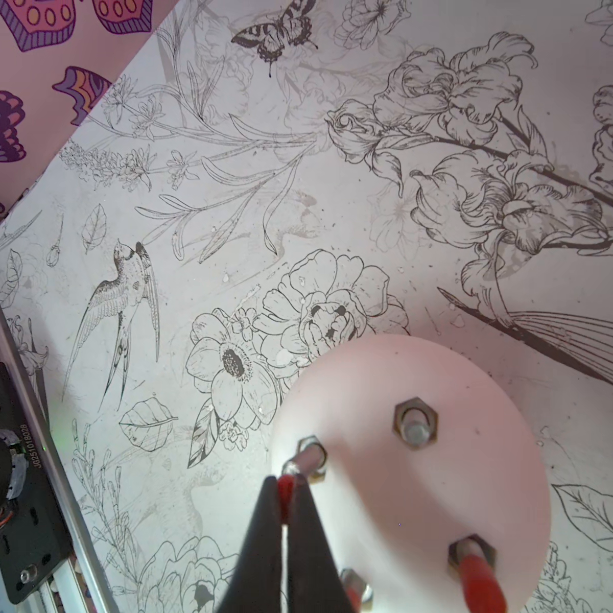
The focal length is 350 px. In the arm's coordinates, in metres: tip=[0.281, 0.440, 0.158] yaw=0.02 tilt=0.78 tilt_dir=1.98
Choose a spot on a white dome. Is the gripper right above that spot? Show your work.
White dome: at (464, 477)
Spot straight below the gripper: (313, 475)
Error right in the picture ≈ 0.048 m
Error up in the picture ≈ 0.002 m
Picture right, in the arm's axes = (cos(yaw), sin(yaw)) = (cos(0.02), sin(0.02)) = (1.000, 0.020)
Picture up, in the arm's axes = (-sin(yaw), cos(yaw)) = (-0.020, 1.000)
Move = error right × picture right + error up × picture up = 0.048 × (1.000, 0.020) + 0.002 × (-0.020, 1.000) = (0.048, 0.003) m
New position = tip + move = (0.281, 0.440) + (0.048, 0.003) = (0.329, 0.443) m
Distance to move = √(0.048² + 0.003²) = 0.048 m
Lined up (within 0.02 m)? 0.048 ≥ 0.02, so no
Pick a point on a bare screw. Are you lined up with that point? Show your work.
Bare screw: at (309, 457)
Spot straight below the gripper: (313, 475)
Error right in the picture ≈ 0.000 m
Error up in the picture ≈ 0.006 m
Picture right, in the arm's axes = (cos(yaw), sin(yaw)) = (cos(0.02), sin(0.02)) = (1.000, 0.020)
Picture up, in the arm's axes = (-sin(yaw), cos(yaw)) = (-0.020, 1.000)
Move = error right × picture right + error up × picture up = 0.000 × (1.000, 0.020) + 0.006 × (-0.020, 1.000) = (0.000, 0.006) m
New position = tip + move = (0.281, 0.440) + (0.000, 0.006) = (0.281, 0.446) m
Distance to move = √(0.000² + 0.006²) = 0.006 m
Lined up (within 0.02 m)? 0.006 < 0.02, so yes
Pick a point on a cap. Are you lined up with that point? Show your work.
Cap: at (481, 581)
Spot straight below the gripper: (313, 475)
Error right in the picture ≈ 0.049 m
Error up in the picture ≈ -0.019 m
Picture right, in the arm's axes = (cos(yaw), sin(yaw)) = (cos(0.02), sin(0.02)) = (1.000, 0.020)
Picture up, in the arm's axes = (-sin(yaw), cos(yaw)) = (-0.020, 1.000)
Move = error right × picture right + error up × picture up = 0.049 × (1.000, 0.020) + (-0.019) × (-0.020, 1.000) = (0.049, -0.018) m
New position = tip + move = (0.281, 0.440) + (0.049, -0.018) = (0.330, 0.422) m
Distance to move = √(0.049² + (-0.018)²) = 0.052 m
Lined up (within 0.02 m)? 0.052 ≥ 0.02, so no
